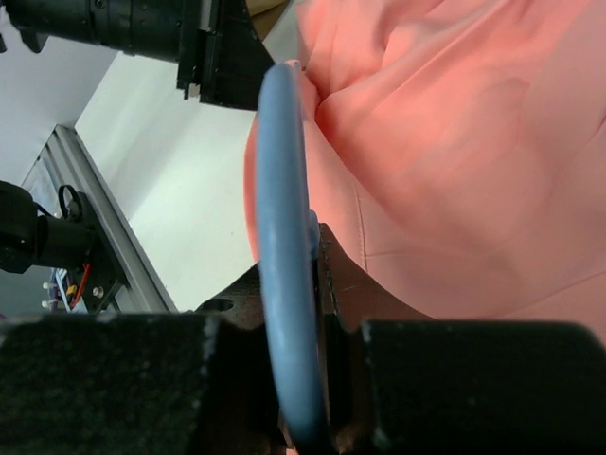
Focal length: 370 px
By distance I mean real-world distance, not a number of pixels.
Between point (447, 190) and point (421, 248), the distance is 4.3 cm.
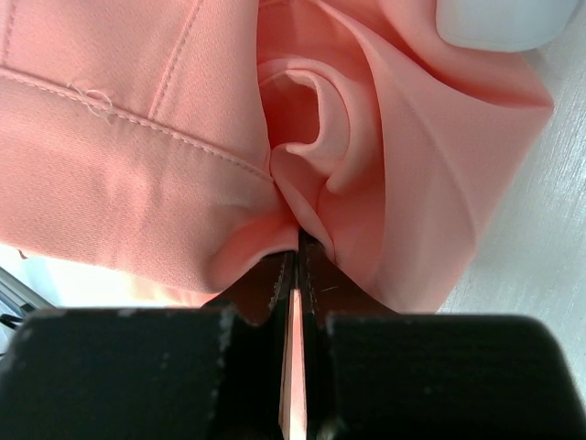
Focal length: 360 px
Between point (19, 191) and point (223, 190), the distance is 5.0 cm.
